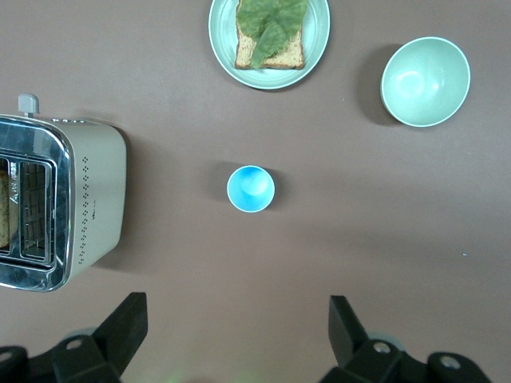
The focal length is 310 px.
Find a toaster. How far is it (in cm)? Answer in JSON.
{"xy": [62, 165], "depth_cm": 40.8}
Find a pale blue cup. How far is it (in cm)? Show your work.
Location: (251, 185)
Edge pixels: (250, 165), (250, 212)
Apparent span = 212 − 165 = 47 px
Actual span ≈ 8.4 cm
Depth = focal length × actual span / apparent span = 310 × 8.4 / 47 = 55.4 cm
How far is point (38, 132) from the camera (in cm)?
39.8
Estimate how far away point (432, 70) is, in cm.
51.2
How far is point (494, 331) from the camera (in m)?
0.62
